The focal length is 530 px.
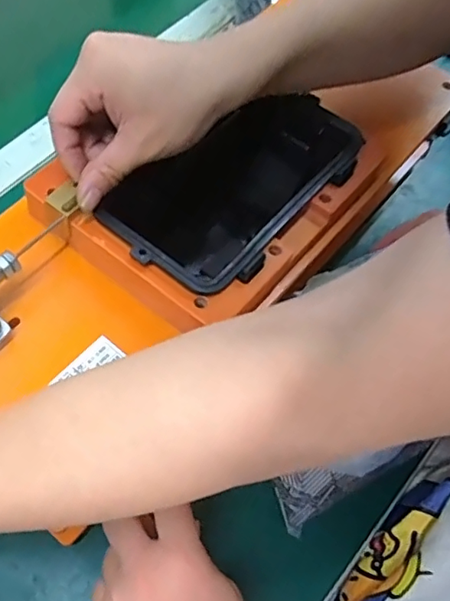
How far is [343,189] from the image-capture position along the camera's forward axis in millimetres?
375

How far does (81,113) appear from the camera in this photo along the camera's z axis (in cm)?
30.0

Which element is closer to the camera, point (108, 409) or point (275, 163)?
point (108, 409)

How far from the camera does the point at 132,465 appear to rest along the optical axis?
0.166m

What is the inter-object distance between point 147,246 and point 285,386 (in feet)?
0.563

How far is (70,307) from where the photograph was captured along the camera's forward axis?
1.085 feet

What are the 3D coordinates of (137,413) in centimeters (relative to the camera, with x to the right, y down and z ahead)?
(-3.0, 3.8, 16.8)

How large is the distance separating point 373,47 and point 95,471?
1.159 feet

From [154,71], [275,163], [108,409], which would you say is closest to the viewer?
[108,409]

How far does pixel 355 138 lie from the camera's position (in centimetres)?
39.8

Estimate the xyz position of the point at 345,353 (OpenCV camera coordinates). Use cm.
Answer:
(3.5, 1.8, 17.4)

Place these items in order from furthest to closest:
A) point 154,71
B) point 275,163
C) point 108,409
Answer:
point 275,163, point 154,71, point 108,409

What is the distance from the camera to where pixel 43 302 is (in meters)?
0.325

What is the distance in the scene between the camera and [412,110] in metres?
0.460

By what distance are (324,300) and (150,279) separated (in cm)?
14.1

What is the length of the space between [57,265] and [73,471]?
0.632 ft

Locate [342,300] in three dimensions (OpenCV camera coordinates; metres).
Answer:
(0.037, 0.002, 0.191)

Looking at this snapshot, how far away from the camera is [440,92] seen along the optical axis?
48.0cm

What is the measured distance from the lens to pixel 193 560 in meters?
0.263

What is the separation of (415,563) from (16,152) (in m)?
0.449

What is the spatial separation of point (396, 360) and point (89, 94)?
219mm
